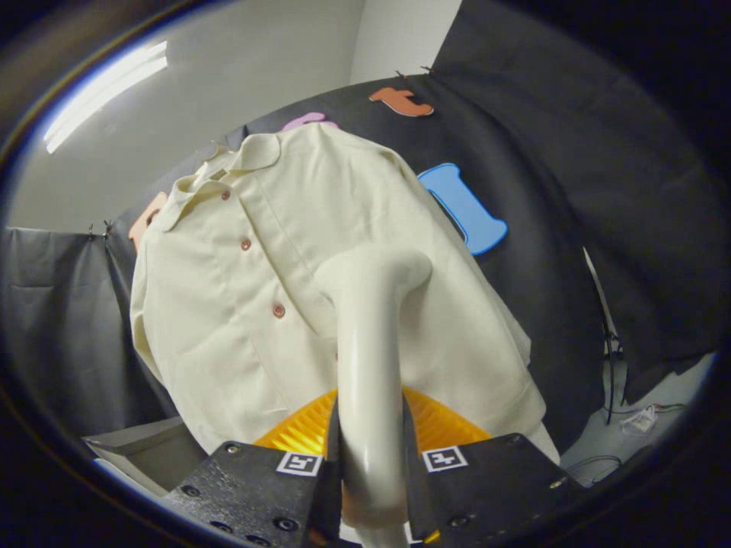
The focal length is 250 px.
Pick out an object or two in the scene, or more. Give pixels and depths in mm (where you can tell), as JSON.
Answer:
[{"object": "black cloth wall", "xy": [565, 190], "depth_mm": 548}, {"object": "white plastic garment steamer", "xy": [367, 365], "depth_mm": 118}, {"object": "pale box", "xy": [142, 453]}]

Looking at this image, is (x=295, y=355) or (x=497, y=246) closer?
(x=295, y=355)

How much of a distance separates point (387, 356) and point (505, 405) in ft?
0.500

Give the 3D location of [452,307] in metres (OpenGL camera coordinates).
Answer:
(0.079, -0.034, -0.215)

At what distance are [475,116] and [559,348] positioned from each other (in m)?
0.893

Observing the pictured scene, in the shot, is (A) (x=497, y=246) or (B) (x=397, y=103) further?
(B) (x=397, y=103)

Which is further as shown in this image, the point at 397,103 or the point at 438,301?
the point at 397,103

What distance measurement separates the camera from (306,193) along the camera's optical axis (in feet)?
0.927

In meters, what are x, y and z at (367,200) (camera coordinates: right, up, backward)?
(0.002, 0.095, -0.270)

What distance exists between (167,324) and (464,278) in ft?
1.170

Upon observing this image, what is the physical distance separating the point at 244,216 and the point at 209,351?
186 mm

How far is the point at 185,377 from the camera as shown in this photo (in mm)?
215

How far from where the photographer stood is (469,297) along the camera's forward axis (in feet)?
0.696

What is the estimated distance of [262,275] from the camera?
24.7 cm

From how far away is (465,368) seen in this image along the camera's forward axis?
195 millimetres

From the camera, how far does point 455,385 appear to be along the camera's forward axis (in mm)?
192

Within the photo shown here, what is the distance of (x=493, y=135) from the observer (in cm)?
61.4

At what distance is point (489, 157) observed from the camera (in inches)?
24.33
